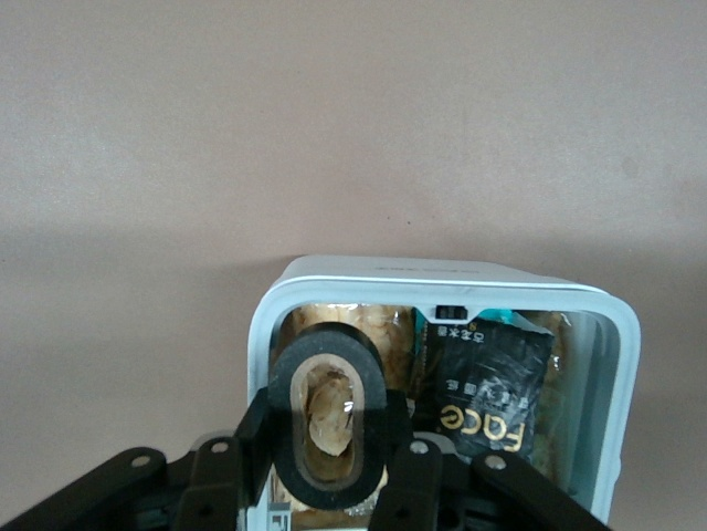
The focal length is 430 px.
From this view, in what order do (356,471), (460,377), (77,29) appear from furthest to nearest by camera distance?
1. (77,29)
2. (460,377)
3. (356,471)

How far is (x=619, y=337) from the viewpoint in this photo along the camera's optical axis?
162mm

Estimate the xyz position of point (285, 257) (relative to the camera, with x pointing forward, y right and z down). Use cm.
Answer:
(26.8, -4.5, -0.8)

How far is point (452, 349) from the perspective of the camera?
6.93 inches

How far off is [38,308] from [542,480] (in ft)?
0.955

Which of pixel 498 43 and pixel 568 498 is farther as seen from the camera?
pixel 498 43

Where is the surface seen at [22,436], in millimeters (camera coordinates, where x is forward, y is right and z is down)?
(273, -215, 107)

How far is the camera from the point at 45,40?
9.46 inches

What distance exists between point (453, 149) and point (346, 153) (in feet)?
0.219

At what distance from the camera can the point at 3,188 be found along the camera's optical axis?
25.0 cm

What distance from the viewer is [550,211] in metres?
0.277

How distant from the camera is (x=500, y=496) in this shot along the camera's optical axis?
0.098m

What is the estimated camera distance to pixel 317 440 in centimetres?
15.6

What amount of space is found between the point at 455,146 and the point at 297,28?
0.385 ft

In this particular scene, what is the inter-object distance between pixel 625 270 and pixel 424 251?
139 mm

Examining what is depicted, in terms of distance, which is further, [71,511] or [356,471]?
[356,471]

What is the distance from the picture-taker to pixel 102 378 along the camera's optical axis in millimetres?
271
